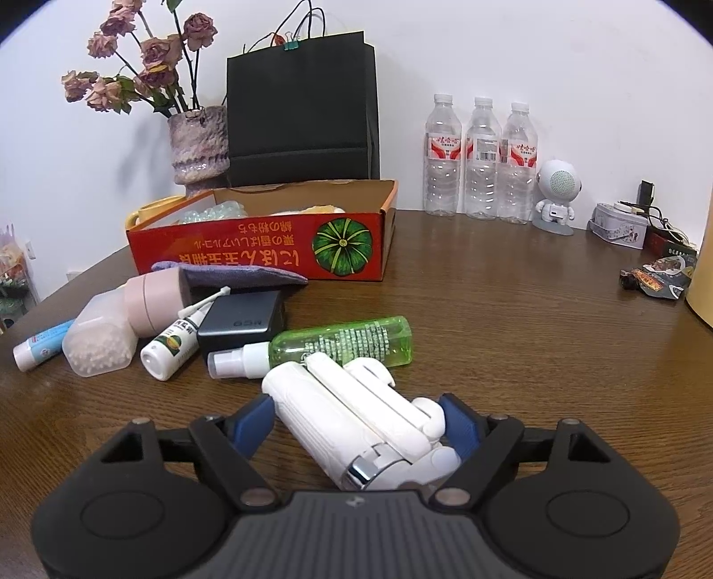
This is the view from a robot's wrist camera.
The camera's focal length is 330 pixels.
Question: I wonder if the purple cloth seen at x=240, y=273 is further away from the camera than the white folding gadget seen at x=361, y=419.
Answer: Yes

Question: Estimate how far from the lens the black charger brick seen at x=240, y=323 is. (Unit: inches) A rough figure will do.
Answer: 8 inches

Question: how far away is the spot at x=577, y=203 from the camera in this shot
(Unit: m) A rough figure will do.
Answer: 0.51 metres

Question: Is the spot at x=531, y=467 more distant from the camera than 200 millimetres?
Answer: No

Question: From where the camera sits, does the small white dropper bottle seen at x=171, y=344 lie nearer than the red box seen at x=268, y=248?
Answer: Yes

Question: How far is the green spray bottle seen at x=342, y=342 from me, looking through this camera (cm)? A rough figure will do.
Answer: 20 centimetres

